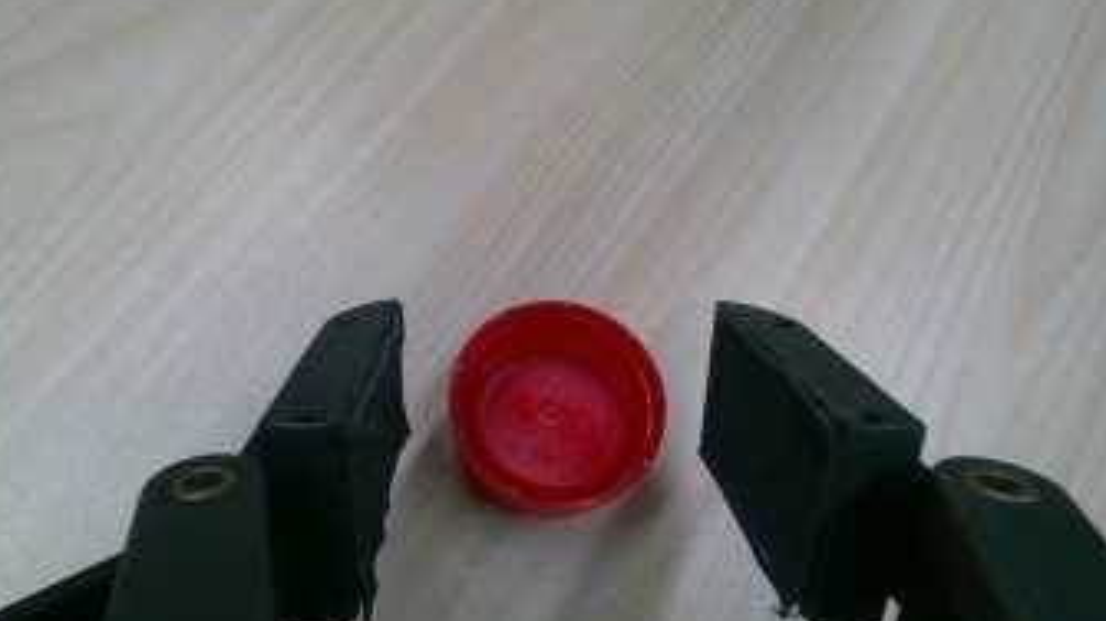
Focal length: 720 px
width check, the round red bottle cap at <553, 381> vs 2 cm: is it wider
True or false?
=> true
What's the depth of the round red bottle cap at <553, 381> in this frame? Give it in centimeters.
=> 12.0 cm
